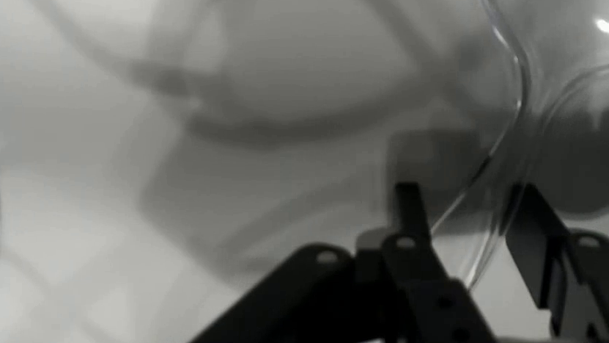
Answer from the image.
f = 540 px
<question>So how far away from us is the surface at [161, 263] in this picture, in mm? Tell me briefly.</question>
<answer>The surface at [161, 263] sits 180 millimetres from the camera.</answer>
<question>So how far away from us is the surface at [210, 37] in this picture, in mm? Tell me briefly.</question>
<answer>The surface at [210, 37] sits 146 millimetres from the camera.</answer>
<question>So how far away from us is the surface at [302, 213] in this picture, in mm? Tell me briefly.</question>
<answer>The surface at [302, 213] sits 167 millimetres from the camera.</answer>
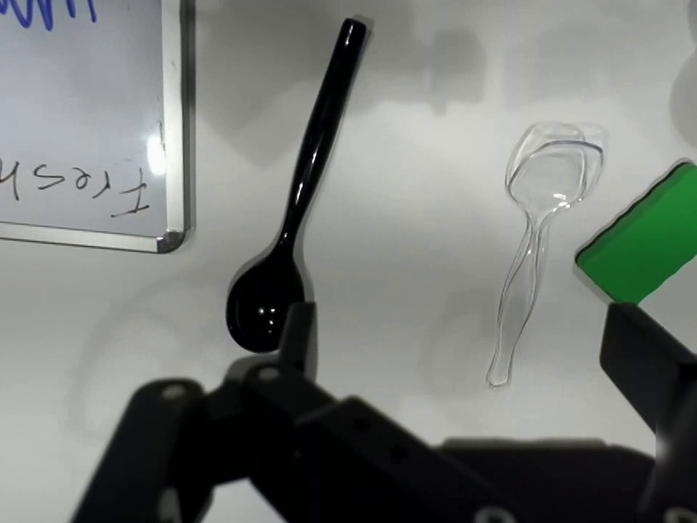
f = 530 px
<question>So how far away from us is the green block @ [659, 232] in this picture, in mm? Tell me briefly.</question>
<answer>The green block @ [659, 232] sits 373 millimetres from the camera.</answer>
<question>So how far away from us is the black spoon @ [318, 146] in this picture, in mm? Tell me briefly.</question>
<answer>The black spoon @ [318, 146] sits 350 millimetres from the camera.</answer>
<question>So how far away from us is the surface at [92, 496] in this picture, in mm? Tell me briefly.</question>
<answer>The surface at [92, 496] sits 83 millimetres from the camera.</answer>
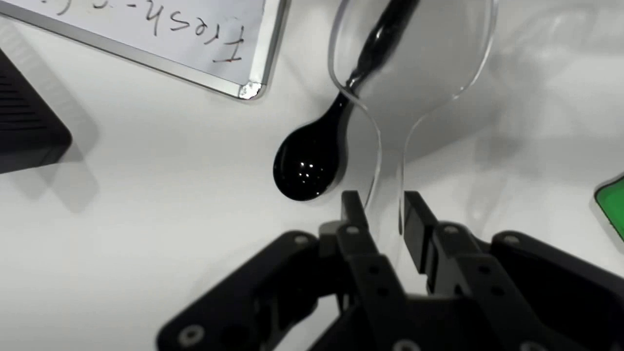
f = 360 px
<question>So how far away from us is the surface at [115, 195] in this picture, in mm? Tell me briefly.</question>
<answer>The surface at [115, 195] sits 400 millimetres from the camera.</answer>
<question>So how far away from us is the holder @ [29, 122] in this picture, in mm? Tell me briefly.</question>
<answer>The holder @ [29, 122] sits 359 millimetres from the camera.</answer>
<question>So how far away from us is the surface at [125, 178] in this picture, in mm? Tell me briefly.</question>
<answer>The surface at [125, 178] sits 391 millimetres from the camera.</answer>
